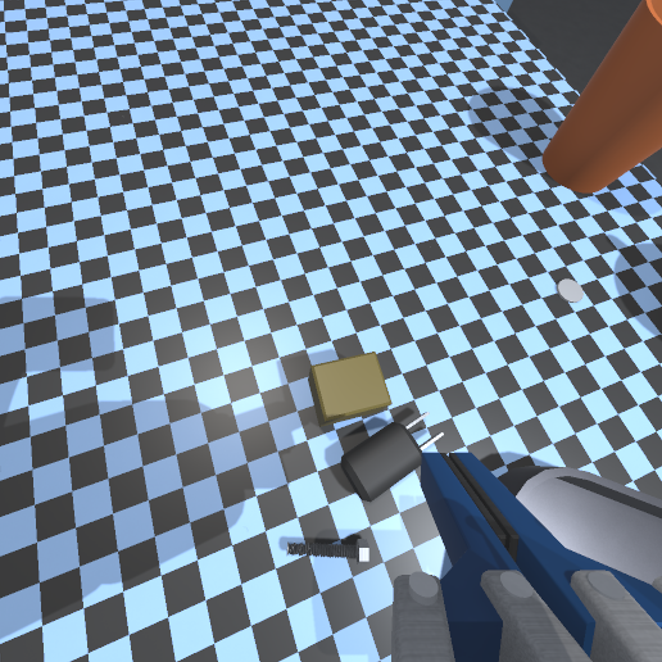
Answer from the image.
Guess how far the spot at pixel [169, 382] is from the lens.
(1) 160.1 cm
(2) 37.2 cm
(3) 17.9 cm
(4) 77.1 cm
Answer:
(3) 17.9 cm
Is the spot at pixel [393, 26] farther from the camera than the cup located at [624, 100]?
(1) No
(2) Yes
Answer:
(2) Yes
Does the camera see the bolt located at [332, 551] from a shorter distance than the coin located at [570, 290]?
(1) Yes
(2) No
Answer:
(1) Yes
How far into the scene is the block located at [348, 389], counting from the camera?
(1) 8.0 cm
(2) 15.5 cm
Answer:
(2) 15.5 cm
